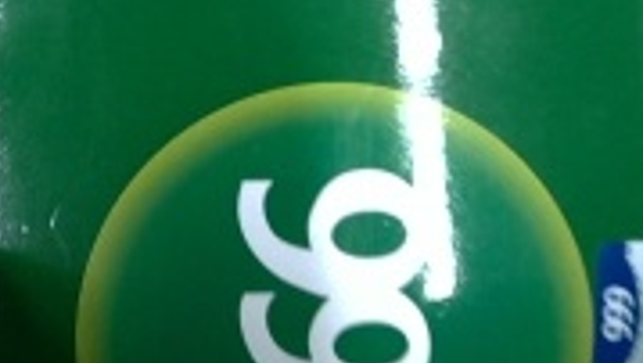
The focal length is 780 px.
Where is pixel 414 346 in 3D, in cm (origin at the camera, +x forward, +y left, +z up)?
(7.8, -0.9, -1.6)

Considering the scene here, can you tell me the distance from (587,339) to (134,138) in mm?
50

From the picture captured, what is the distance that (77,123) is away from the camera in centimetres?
7.7

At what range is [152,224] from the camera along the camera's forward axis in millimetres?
77

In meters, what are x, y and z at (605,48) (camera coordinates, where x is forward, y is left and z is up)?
(0.080, -0.028, 0.013)

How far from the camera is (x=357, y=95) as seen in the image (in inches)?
3.03

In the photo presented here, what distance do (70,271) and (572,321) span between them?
0.051 metres

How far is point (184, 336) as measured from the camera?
0.253 feet

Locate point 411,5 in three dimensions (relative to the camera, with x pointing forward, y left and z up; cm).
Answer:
(7.7, -0.9, 1.7)

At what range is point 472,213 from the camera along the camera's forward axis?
0.079 metres

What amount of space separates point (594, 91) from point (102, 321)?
0.178 ft

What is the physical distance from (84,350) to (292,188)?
2.7 centimetres

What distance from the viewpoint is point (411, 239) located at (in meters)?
0.078

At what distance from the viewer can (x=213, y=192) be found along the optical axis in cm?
7.7

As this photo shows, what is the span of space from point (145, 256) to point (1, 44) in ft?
0.085

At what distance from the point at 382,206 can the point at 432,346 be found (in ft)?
0.049

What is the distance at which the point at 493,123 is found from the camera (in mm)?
79

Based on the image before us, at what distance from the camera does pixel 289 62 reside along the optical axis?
3.01 inches
